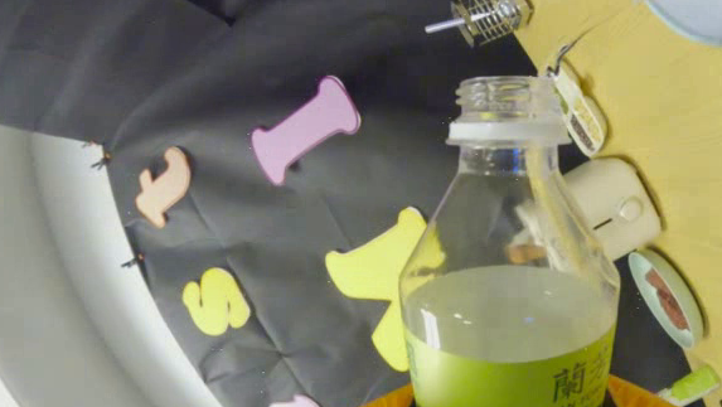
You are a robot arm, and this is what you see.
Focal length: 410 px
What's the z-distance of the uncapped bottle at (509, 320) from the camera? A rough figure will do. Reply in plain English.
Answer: Estimated at 82 millimetres.
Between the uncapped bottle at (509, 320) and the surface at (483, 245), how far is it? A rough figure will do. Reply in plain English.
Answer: About 21 millimetres, straight-line.
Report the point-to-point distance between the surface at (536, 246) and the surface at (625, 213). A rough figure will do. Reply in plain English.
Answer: About 409 millimetres apart.
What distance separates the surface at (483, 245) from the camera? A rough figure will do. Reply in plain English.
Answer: 90 millimetres from the camera.
